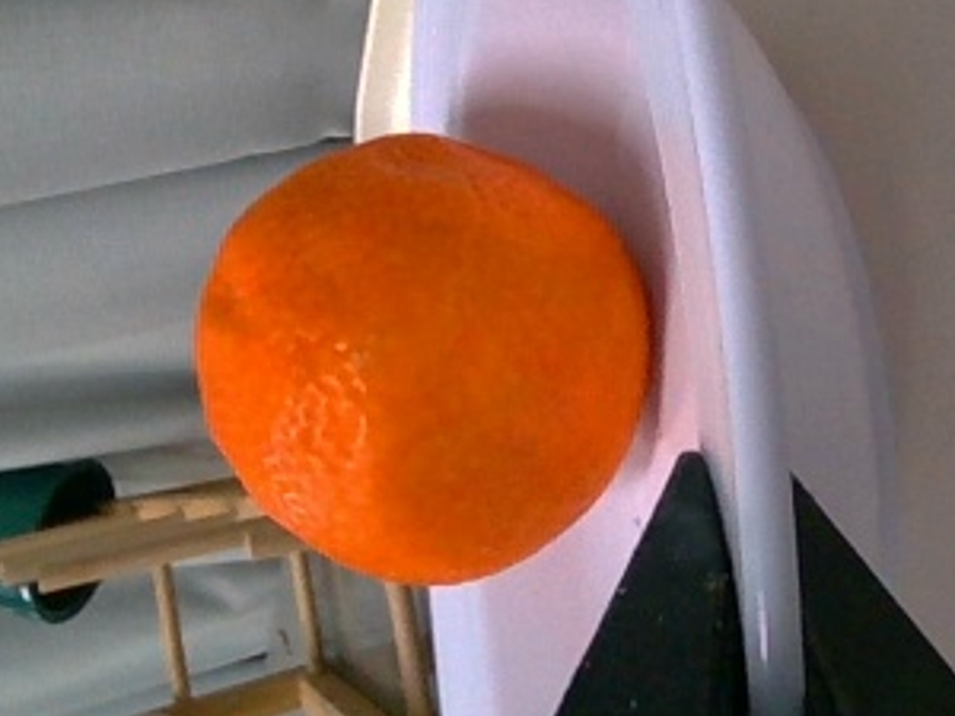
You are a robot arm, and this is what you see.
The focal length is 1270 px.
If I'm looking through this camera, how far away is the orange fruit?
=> 14.8 cm.
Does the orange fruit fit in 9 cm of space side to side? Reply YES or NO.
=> YES.
